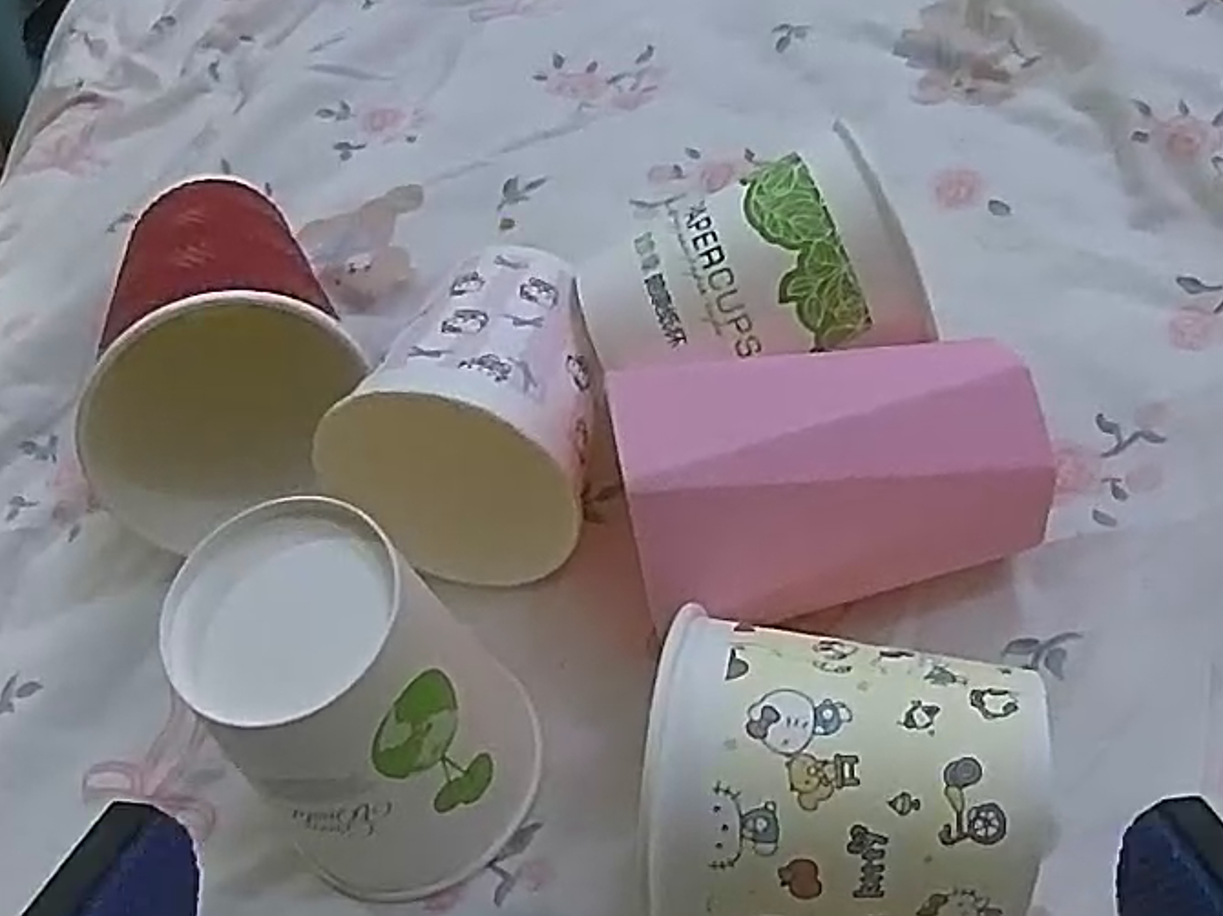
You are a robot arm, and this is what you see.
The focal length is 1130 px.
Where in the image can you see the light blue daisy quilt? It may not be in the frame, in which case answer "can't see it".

can't see it

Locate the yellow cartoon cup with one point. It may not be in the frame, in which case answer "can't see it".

(849,794)

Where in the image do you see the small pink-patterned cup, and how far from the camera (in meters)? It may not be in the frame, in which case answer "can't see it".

(466,429), 0.261 metres

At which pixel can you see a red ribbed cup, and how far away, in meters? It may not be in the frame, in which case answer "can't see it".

(210,374), 0.284 metres

